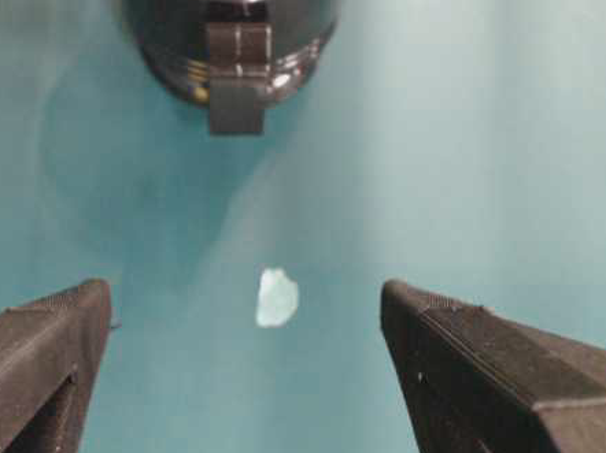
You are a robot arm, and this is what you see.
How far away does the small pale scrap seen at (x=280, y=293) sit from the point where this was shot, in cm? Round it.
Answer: 27
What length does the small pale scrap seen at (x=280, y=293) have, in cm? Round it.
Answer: 2
